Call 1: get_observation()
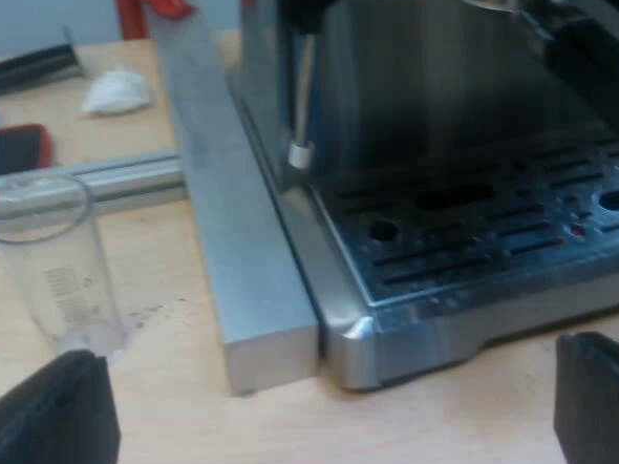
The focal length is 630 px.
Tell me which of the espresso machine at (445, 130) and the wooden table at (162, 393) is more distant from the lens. The espresso machine
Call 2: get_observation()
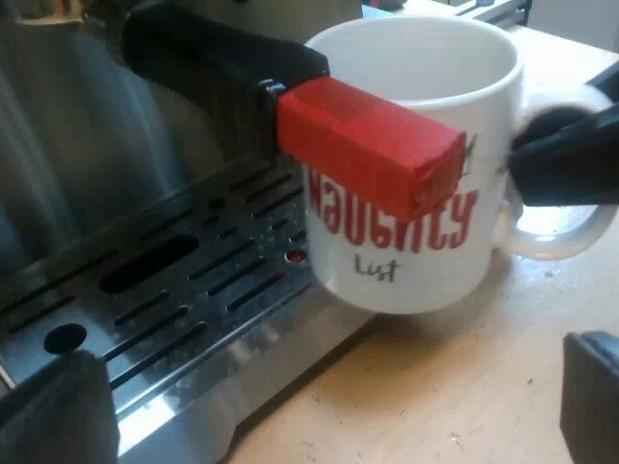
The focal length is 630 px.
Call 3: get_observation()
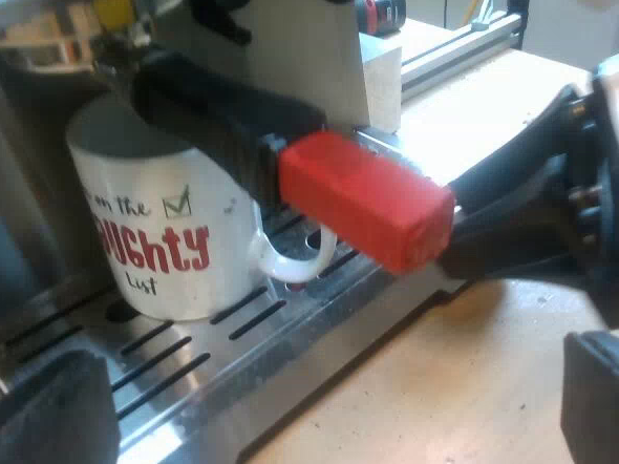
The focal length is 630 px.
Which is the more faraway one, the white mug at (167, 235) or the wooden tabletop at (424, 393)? The wooden tabletop
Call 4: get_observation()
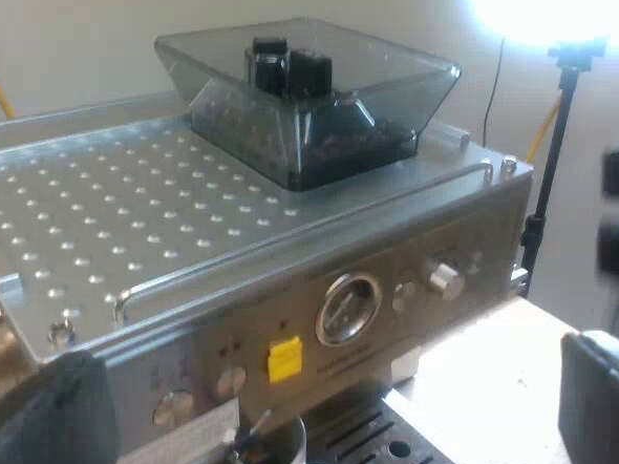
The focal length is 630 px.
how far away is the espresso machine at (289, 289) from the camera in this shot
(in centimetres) 30.3 cm
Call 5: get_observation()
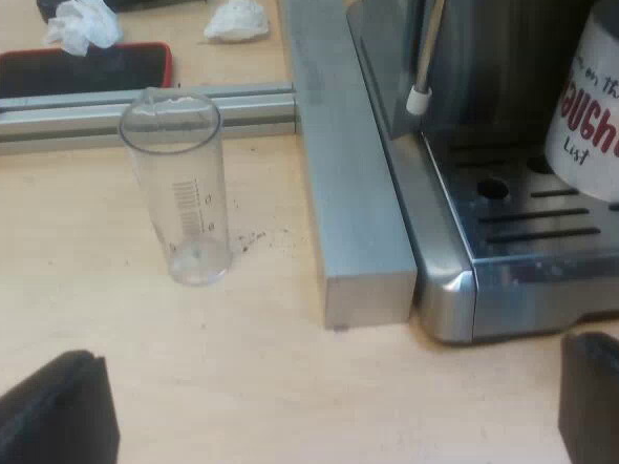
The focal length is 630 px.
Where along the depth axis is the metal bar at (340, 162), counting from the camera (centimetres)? 41.2 cm
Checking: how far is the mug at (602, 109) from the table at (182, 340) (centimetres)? 26.7 cm
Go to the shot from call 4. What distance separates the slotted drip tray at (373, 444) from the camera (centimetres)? 54.8 cm
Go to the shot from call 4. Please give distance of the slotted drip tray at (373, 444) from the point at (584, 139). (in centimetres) 108.9 cm
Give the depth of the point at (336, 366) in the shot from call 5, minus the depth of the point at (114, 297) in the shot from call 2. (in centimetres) 5.2 cm
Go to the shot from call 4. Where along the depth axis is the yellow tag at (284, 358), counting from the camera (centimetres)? 31.5 cm
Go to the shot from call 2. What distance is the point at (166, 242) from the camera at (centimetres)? 34.3 cm
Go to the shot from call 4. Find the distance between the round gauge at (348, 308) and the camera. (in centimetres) 34.4 cm
